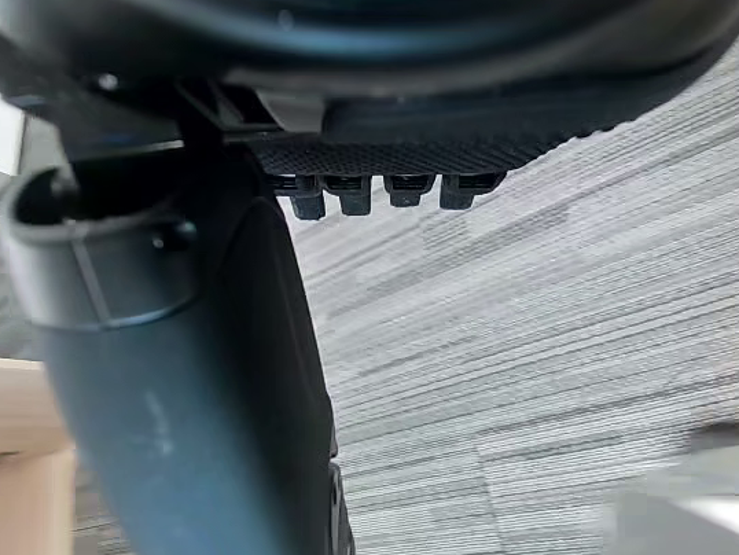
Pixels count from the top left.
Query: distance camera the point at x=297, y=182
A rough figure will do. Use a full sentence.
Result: The range from the camera to the point at x=297, y=182 is 10 centimeters.
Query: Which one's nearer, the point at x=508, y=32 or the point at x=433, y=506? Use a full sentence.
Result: Of the point at x=508, y=32 and the point at x=433, y=506, the one in front from the camera's view is the point at x=508, y=32.
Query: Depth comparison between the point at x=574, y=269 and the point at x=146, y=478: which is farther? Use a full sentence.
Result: Comparing how far the point at x=574, y=269 and the point at x=146, y=478 are from the camera, the farther is the point at x=574, y=269.
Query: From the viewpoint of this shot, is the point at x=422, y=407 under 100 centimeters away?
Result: Yes
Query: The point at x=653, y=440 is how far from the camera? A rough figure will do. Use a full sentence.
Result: The camera's distance to the point at x=653, y=440 comes out to 46 centimeters.
